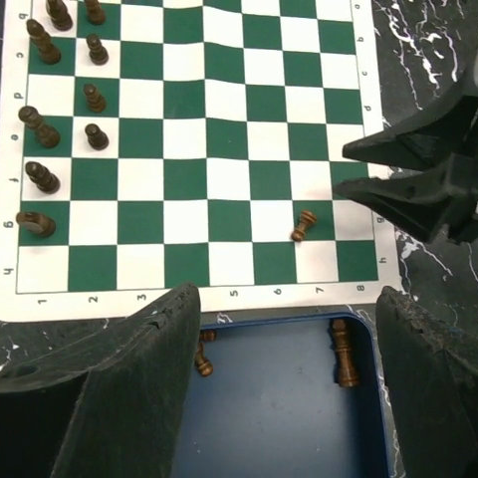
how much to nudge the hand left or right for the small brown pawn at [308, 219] 0.015m to the right
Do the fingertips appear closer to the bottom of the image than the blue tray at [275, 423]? no
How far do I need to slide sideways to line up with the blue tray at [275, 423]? 0.012m to the left
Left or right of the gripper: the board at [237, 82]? left
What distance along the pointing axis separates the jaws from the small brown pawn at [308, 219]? 0.171m
